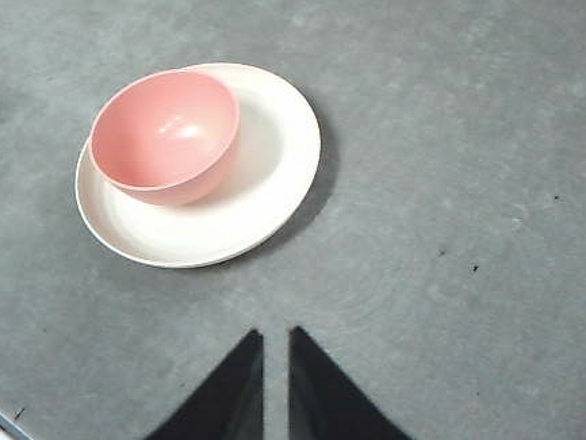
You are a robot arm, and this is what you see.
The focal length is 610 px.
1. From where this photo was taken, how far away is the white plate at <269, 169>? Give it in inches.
It's roughly 19.2 inches from the lens.
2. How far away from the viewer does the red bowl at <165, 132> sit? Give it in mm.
It's about 508 millimetres away.
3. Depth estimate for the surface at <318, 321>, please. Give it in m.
Estimated at 0.424 metres.
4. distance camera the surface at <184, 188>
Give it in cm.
Looks like 44.3 centimetres.
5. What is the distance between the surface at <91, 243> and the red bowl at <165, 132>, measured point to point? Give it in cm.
The distance is about 11.0 centimetres.
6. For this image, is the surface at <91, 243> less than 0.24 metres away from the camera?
No
